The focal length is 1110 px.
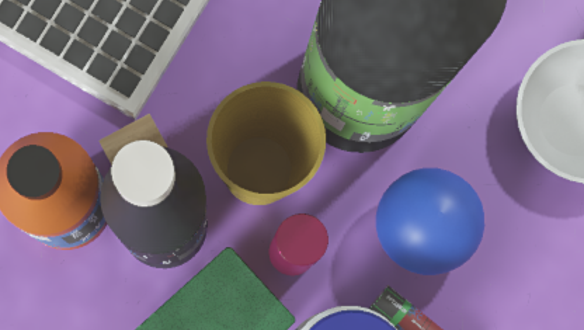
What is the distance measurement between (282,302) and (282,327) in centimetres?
4.1

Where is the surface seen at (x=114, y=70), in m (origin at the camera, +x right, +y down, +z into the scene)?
(-0.123, -0.065, 0.764)

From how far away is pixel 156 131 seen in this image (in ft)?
2.424

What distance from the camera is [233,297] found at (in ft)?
2.365

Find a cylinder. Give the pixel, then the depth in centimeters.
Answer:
(298, 245), 67.8 centimeters

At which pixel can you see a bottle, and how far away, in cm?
(156, 204), 55.5 cm

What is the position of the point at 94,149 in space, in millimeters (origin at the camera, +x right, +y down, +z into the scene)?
(-137, -11, 768)

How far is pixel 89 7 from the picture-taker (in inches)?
30.23

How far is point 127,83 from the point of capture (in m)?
0.760

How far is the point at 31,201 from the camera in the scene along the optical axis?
633 millimetres

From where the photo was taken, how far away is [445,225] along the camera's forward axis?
704 millimetres

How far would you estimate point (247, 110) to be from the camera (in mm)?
709

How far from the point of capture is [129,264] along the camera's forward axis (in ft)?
2.480
